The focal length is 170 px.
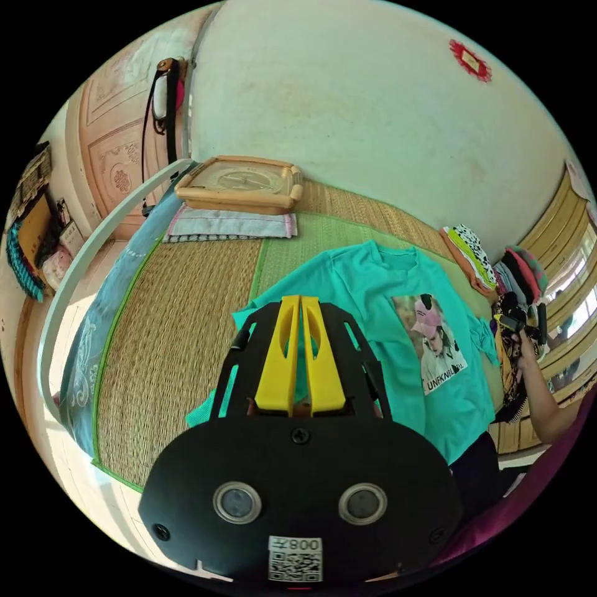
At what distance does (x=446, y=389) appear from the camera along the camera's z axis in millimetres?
324

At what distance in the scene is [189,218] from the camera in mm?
380

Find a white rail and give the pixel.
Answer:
[80, 261]

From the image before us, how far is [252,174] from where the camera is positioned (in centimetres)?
53.5

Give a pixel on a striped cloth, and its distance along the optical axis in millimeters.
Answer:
[230,224], 397 millimeters

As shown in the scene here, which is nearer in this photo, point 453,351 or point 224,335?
point 224,335

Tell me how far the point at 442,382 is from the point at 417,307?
0.221 m

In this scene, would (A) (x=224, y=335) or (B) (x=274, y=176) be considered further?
(B) (x=274, y=176)

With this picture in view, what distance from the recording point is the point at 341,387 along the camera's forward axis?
67 mm

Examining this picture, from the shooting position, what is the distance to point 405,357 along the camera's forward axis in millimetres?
344

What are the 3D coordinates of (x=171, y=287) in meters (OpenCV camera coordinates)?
(-0.266, -0.033, 0.303)

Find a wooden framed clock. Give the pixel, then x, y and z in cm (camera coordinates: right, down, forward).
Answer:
(239, 183), at (-20.5, -40.4, 48.8)

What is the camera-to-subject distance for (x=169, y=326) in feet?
0.879

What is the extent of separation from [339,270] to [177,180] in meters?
0.692

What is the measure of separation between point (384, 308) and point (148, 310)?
0.526 meters

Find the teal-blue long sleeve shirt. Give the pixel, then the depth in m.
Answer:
(385, 291), 0.435 m

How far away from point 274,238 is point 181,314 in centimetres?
29.0

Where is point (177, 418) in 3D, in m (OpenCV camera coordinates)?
(-0.196, 0.182, 0.200)

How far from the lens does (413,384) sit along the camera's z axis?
12.40 inches

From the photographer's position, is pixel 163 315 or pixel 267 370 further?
pixel 163 315

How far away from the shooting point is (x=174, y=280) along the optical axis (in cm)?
31.2
